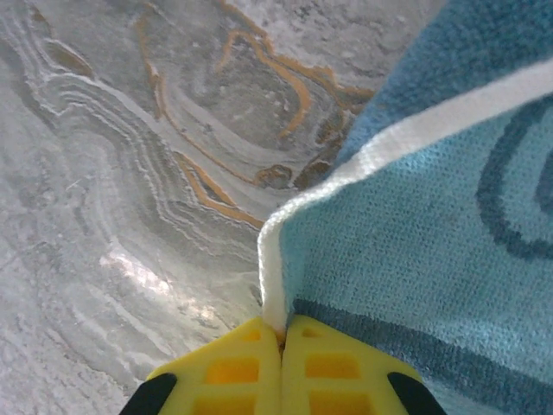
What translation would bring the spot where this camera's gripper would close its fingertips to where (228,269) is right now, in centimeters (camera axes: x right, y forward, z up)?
(-1.5, 0.3, 1.8)

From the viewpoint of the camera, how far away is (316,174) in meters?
0.090

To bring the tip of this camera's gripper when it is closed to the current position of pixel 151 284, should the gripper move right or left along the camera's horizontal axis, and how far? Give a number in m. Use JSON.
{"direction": "left", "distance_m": 0.038}

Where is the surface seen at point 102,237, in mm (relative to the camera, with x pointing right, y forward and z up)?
(-51, 98, -9)

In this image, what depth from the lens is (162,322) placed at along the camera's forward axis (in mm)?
100

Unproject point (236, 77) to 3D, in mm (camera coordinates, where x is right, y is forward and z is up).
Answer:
(-11, 89, 34)

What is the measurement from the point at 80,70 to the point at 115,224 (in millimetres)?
44

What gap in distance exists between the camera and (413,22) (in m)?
0.083

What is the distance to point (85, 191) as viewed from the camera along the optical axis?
3.81 inches

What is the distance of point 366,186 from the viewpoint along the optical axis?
3.27 inches

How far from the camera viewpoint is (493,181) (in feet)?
0.258

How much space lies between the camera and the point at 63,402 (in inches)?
4.21

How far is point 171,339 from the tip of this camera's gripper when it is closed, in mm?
34

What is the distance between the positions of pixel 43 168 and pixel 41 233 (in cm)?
2.0

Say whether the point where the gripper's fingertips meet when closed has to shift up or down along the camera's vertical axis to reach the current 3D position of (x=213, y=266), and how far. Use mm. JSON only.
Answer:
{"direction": "up", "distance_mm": 19}

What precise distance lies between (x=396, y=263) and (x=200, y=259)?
0.174 ft

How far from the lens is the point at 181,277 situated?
0.098 meters

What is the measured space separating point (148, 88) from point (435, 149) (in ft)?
0.248

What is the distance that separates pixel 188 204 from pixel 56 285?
50mm

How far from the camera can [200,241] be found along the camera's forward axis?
96 mm

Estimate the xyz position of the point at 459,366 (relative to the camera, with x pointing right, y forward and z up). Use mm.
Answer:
(47, 87, -41)
